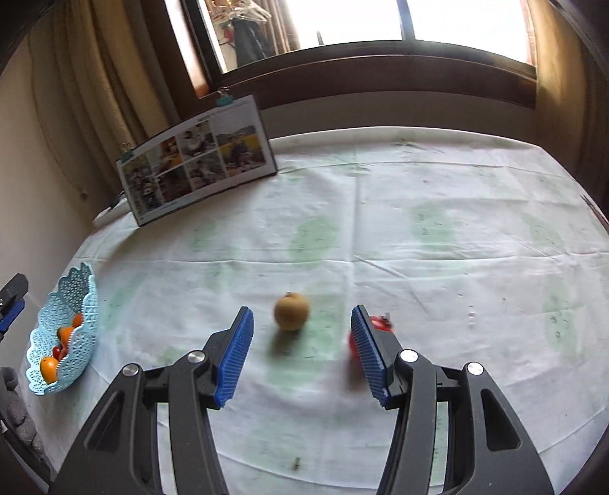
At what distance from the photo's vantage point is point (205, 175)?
355 millimetres

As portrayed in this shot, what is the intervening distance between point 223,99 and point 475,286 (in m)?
0.408

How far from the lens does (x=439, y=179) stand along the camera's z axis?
26.0 centimetres

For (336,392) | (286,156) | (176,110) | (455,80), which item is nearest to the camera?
(336,392)

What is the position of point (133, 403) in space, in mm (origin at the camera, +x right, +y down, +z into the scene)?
(-52, 46, 46)

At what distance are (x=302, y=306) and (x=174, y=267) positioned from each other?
0.186 metres

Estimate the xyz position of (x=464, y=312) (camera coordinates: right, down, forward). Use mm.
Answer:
(121, 45, 140)

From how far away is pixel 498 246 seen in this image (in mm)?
167

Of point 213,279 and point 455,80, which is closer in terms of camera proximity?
point 213,279

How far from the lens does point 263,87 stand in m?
0.588

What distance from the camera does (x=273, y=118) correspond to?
2.120ft

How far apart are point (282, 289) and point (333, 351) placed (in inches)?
2.83

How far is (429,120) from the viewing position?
1.752 ft

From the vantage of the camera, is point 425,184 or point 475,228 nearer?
point 475,228

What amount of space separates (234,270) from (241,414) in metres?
0.139

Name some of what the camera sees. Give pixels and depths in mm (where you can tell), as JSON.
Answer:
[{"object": "small brown round fruit", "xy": [291, 316], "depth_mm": 159}, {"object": "pale green-patterned cloth", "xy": [438, 244], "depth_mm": 191}, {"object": "small red fruit", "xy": [381, 324]}, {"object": "basket", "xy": [82, 301]}]

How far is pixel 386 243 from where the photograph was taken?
20.7 centimetres

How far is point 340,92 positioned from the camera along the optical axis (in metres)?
0.564
